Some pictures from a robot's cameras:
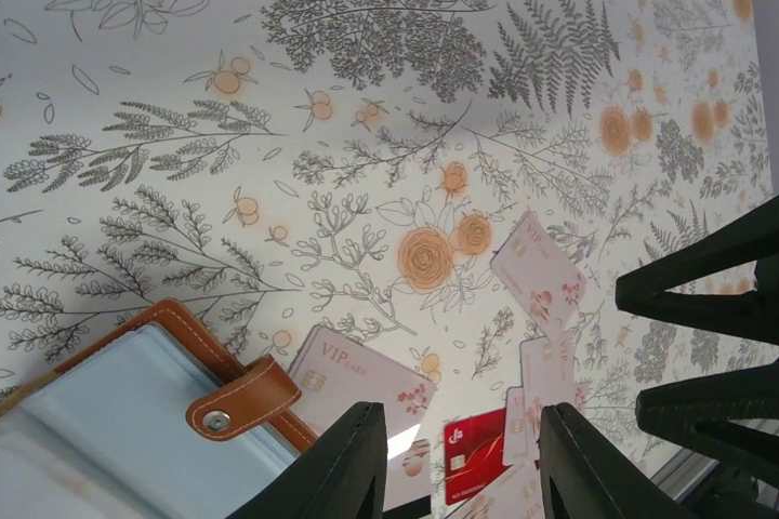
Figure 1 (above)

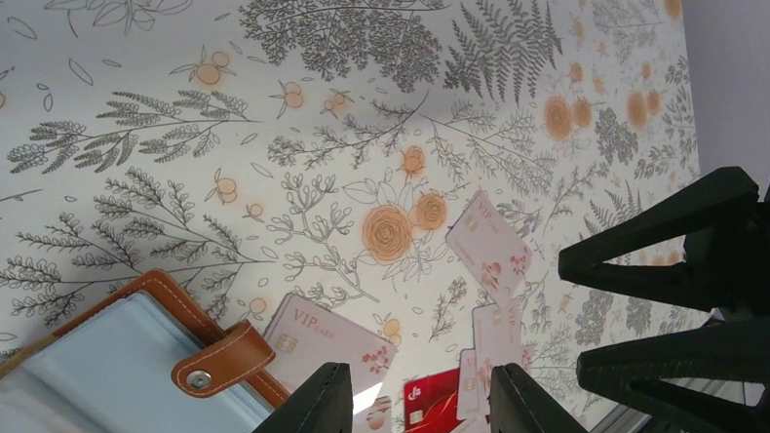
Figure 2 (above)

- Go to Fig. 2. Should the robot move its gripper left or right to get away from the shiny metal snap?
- right
